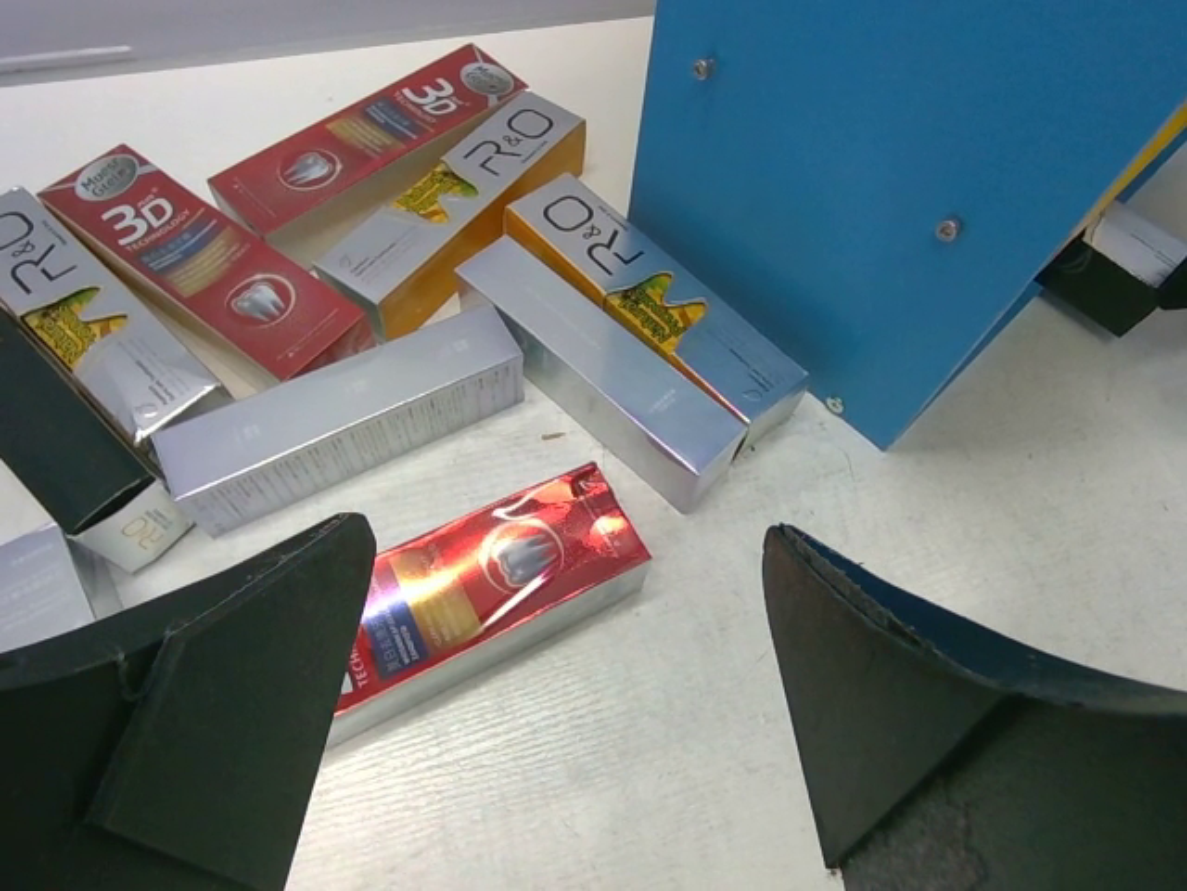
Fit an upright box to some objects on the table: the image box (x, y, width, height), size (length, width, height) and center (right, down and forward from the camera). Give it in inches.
- silver box: [154, 310, 369, 225], [6.5, 1.7, 1.7], [-4.5, -0.4, 13.9] in
- silver box: [458, 236, 288, 276], [6.7, 1.7, 1.7], [-0.1, -1.4, 14.8] in

